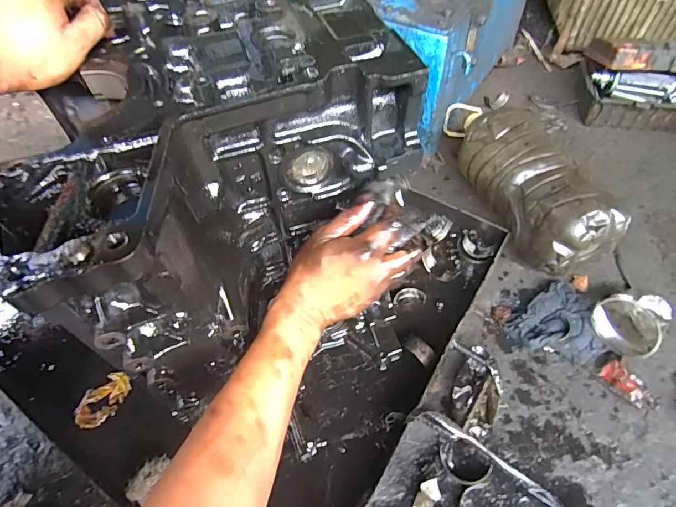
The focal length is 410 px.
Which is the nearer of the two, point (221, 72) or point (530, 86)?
point (221, 72)

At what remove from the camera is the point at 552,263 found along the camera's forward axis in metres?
0.673

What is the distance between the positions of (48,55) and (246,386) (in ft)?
1.033

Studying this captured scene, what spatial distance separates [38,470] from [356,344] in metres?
0.497

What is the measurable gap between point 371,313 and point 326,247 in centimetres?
26.9

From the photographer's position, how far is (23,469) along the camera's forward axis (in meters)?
0.609

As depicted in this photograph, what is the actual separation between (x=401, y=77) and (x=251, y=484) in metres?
0.313

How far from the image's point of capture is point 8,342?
0.735 m

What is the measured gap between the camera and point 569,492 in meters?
0.551

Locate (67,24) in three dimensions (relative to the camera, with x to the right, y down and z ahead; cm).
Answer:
(-22.5, -19.0, 34.7)

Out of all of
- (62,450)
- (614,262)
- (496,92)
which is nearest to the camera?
(62,450)

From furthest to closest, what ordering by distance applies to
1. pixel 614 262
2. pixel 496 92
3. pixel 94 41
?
pixel 496 92 → pixel 614 262 → pixel 94 41

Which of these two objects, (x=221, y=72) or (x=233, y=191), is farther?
(x=233, y=191)

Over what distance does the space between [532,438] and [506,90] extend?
900 millimetres

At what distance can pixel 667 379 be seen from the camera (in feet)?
2.085

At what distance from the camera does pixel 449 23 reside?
27.92 inches

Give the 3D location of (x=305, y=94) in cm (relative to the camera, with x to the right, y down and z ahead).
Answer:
(-2.4, -11.9, 30.9)

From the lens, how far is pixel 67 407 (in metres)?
0.652

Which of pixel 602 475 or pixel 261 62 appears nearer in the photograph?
pixel 261 62

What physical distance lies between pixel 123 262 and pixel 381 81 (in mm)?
220

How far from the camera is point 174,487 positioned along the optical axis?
279 millimetres

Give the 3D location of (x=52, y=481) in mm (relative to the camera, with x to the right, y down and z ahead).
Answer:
(-407, 326, 597)

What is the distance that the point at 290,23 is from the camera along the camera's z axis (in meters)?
0.359
